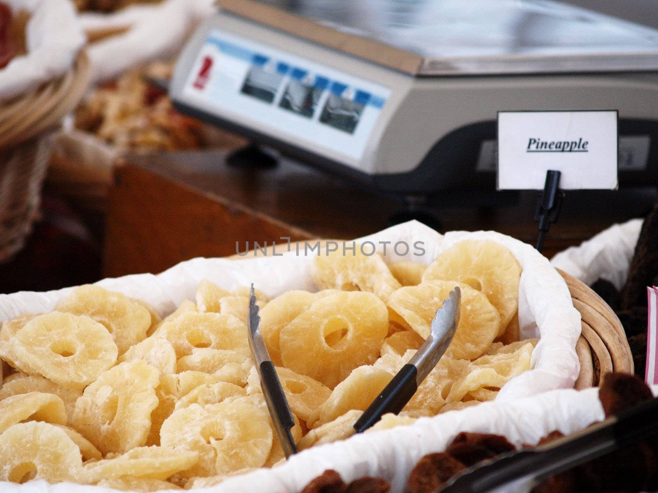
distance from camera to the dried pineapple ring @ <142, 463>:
87.0 centimeters
